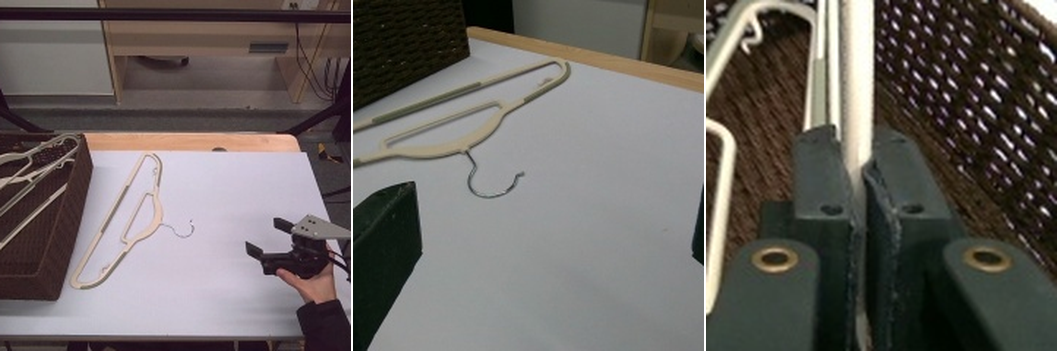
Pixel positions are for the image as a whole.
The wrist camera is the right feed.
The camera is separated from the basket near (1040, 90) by 0.256 m.
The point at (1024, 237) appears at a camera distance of 0.314 m.
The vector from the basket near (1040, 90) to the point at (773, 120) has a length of 0.157 m.
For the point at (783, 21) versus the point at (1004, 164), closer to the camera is the point at (1004, 164).
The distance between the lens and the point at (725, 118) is 0.329 m.
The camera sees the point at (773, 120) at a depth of 0.334 m.
